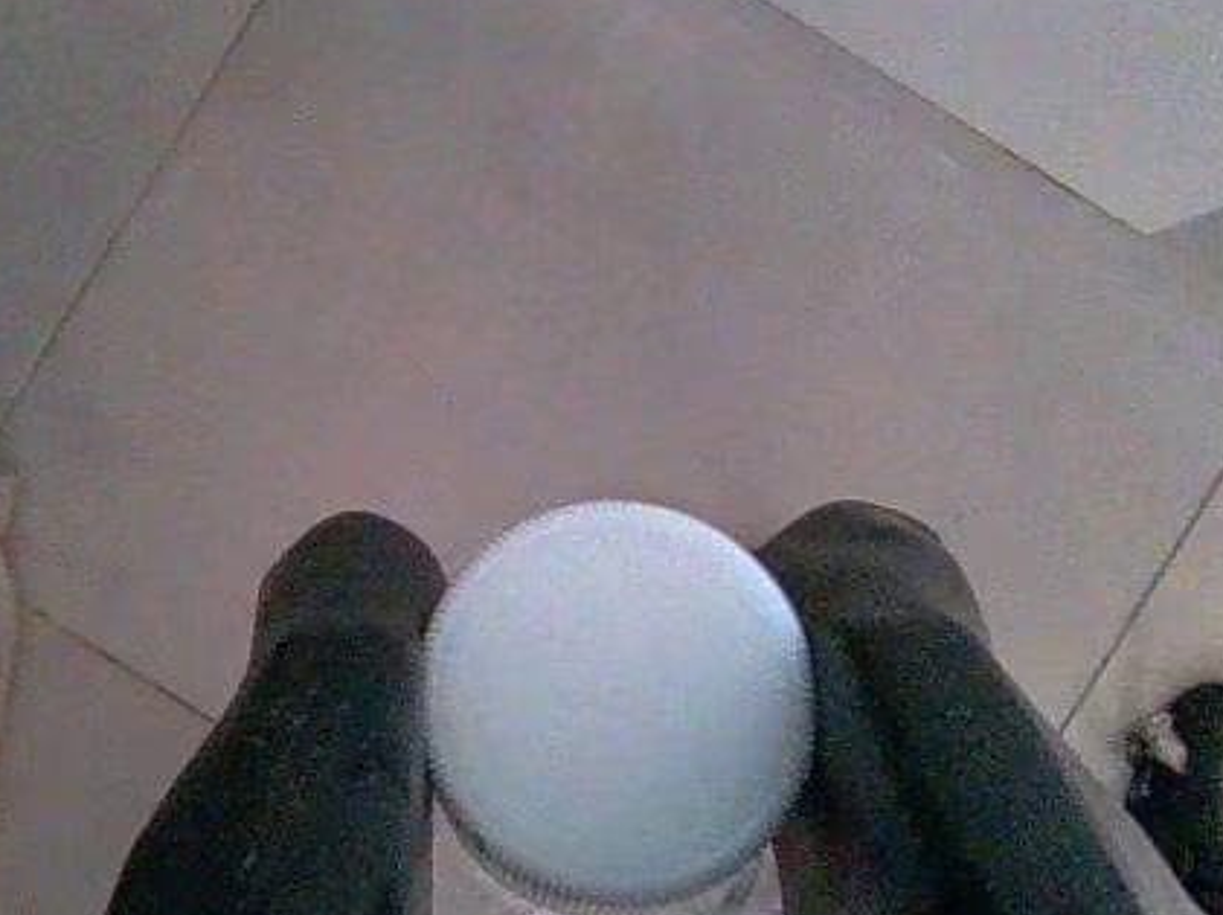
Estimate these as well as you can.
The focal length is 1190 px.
> Could you tell me whether the white cap would fit into a gap 5 centimetres wide?
yes
> How much distance separates the camera from the white cap in centimetres?
Approximately 8 centimetres.
